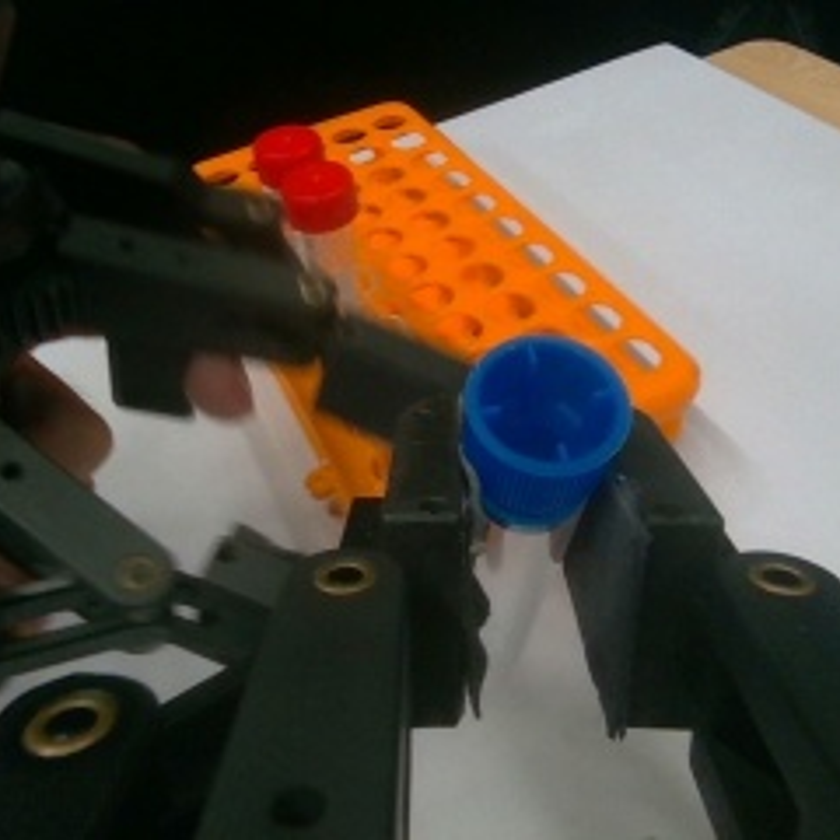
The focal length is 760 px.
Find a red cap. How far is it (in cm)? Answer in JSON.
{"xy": [316, 187], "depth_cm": 20.5}
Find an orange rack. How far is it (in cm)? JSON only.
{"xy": [477, 281], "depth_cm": 30.3}
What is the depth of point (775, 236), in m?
0.372
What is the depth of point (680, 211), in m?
0.394
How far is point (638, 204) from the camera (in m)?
0.401
